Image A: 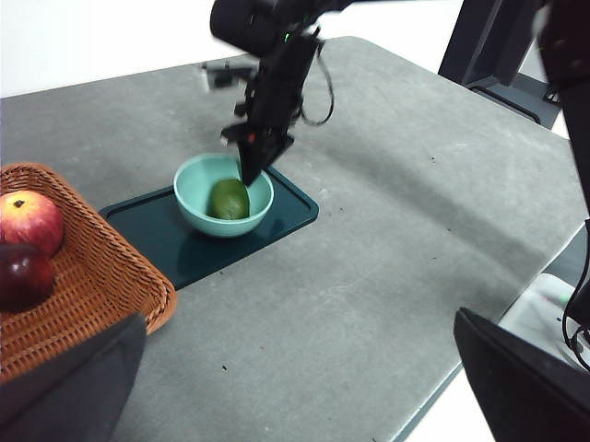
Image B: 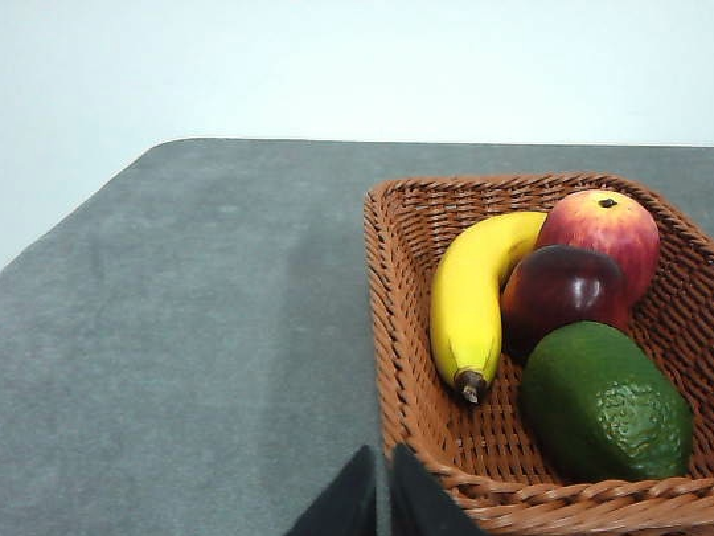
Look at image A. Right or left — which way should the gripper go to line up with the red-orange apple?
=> left
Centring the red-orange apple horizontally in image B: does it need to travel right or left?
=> left
